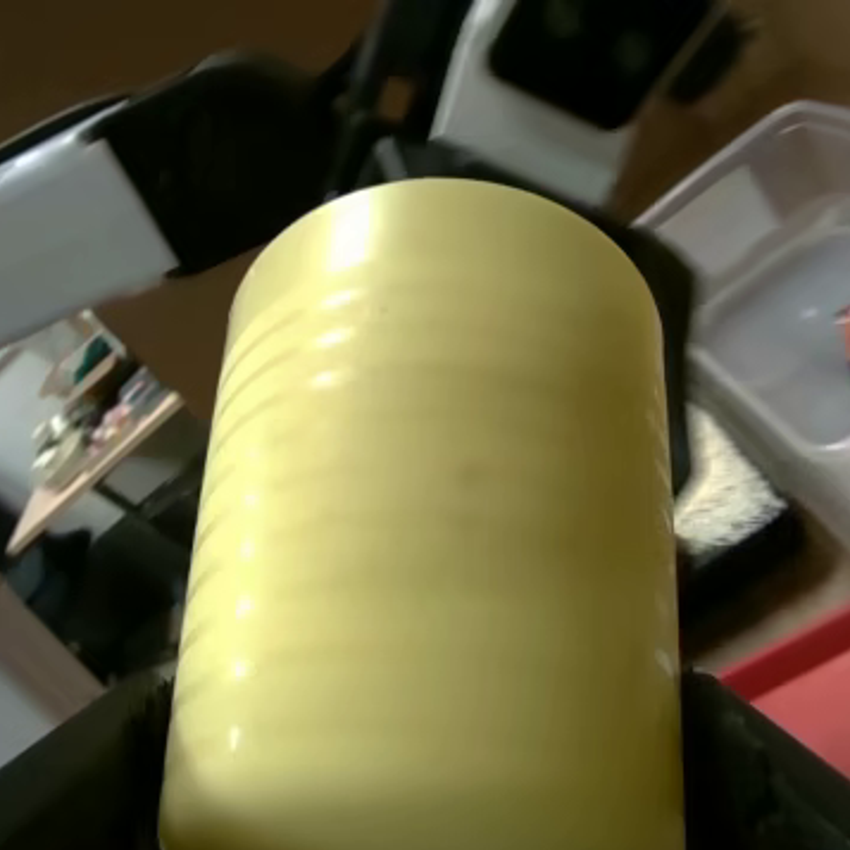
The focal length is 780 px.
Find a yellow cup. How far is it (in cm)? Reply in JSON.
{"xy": [429, 698], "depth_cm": 7.1}
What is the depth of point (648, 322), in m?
0.102
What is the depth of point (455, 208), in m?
0.092
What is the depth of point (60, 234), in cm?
26.0
